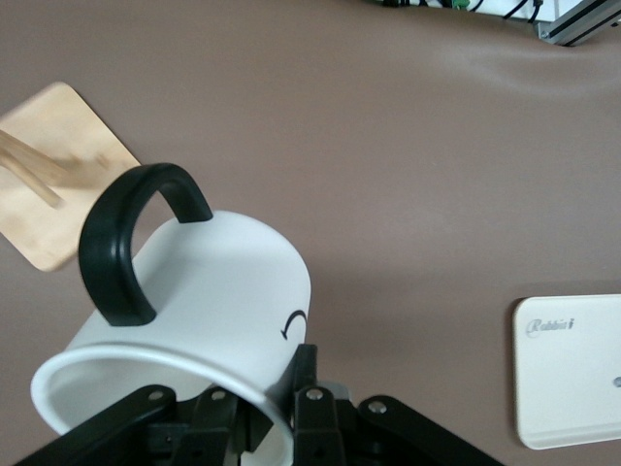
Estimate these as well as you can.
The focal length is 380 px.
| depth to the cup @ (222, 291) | 14 centimeters |
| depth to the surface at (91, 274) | 11 centimeters |
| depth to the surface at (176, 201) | 15 centimeters |
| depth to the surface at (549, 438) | 55 centimeters |
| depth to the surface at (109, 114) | 45 centimeters |
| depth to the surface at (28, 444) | 41 centimeters |
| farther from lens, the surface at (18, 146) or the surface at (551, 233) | the surface at (551, 233) |
